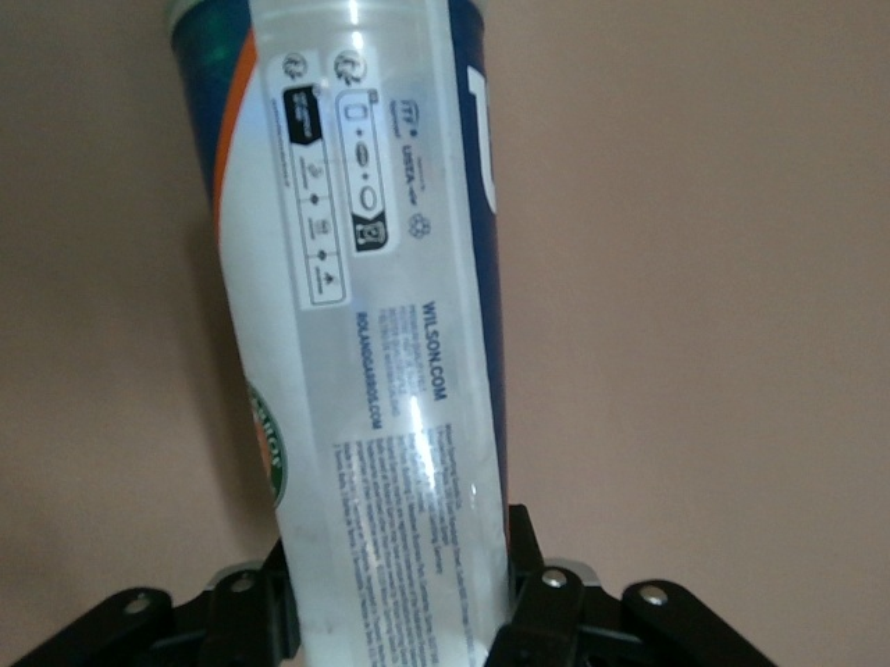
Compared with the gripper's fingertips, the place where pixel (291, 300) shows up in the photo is higher.
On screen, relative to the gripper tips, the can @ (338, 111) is higher.
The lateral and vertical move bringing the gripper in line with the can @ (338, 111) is 9 mm to the left and 107 mm up.
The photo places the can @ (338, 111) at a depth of 95 mm.
